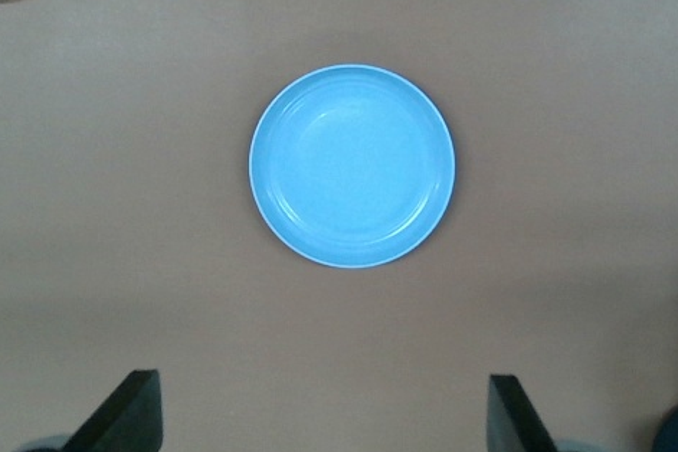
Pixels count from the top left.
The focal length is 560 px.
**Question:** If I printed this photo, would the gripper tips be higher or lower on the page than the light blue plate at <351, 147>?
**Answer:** Lower.

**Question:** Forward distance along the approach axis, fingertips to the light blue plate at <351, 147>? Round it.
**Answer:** 40 centimetres forward.

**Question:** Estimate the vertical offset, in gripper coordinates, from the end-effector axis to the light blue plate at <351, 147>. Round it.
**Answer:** 5 centimetres up.

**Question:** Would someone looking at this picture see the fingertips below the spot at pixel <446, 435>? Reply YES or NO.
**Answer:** NO.

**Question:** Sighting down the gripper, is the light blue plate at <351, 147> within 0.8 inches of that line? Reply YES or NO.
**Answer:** NO

